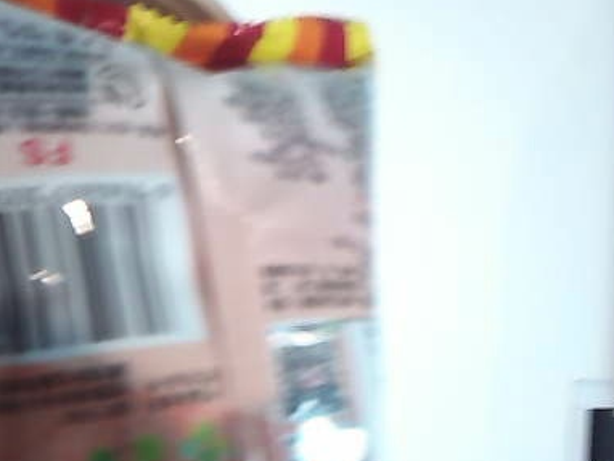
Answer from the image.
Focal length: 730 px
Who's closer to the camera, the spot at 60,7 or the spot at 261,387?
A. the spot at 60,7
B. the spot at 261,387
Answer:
B. the spot at 261,387
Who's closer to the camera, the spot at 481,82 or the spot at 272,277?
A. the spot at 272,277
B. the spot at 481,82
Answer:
A. the spot at 272,277
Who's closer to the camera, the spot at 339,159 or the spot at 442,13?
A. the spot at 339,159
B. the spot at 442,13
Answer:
A. the spot at 339,159
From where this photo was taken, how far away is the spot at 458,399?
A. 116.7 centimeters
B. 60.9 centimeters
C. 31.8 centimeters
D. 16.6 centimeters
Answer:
C. 31.8 centimeters
